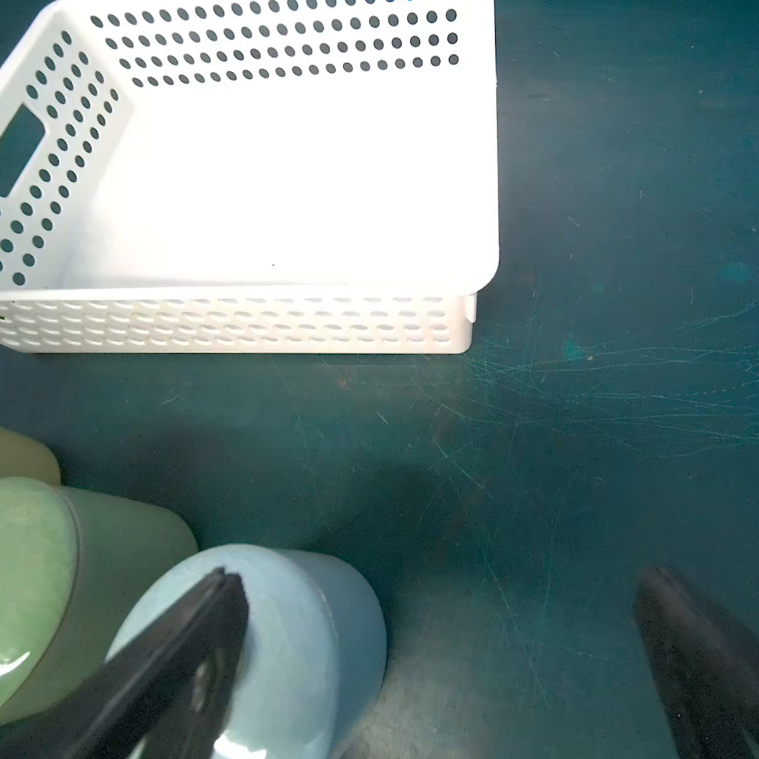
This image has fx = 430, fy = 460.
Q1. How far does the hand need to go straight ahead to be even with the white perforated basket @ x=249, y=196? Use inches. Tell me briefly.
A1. The white perforated basket @ x=249, y=196 is 11.7 inches ahead.

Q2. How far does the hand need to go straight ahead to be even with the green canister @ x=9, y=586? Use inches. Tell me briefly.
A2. The green canister @ x=9, y=586 is 1.5 inches ahead.

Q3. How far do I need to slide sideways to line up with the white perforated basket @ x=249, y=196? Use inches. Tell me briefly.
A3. From here, 5.9 inches left.

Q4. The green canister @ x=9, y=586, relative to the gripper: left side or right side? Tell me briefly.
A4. I'm going with left.

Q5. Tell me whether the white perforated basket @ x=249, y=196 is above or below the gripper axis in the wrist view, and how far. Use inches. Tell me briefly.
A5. Nudge it 1.9 inches up.

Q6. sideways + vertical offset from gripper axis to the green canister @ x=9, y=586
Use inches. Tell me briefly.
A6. Move 6.0 inches left and 1.8 inches down.

